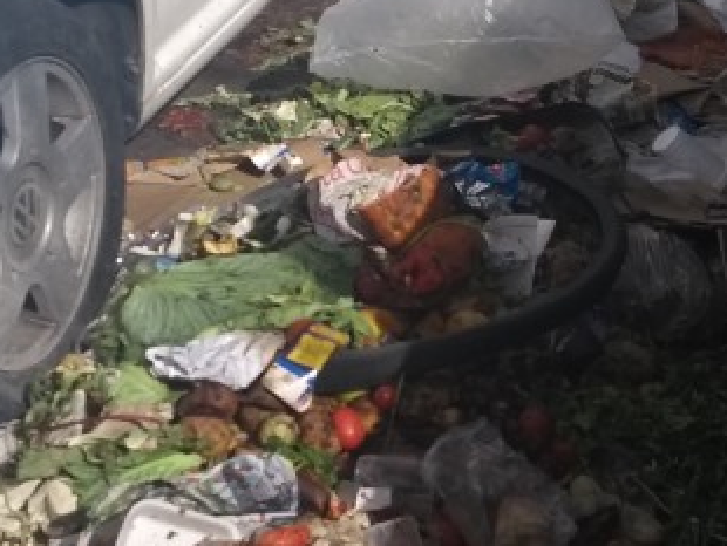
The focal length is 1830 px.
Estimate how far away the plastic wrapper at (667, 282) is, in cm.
377.0
